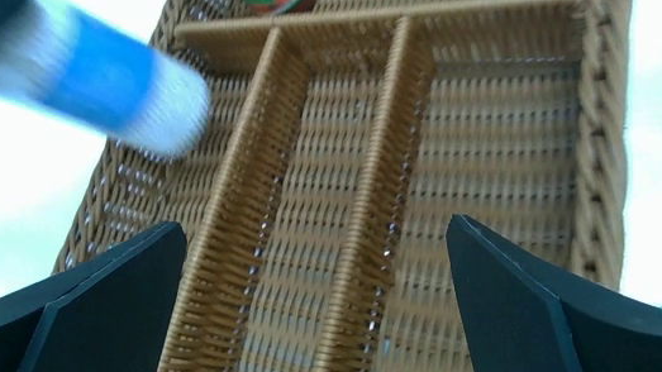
[request] Is the cylinder at x=115, y=85 left or right of the gripper, and by how much?
[reply] Left: 101mm.
[request] The cylinder at x=115, y=85: how far in front of the fingers, along the direction the hand points?
[reply] 108mm.
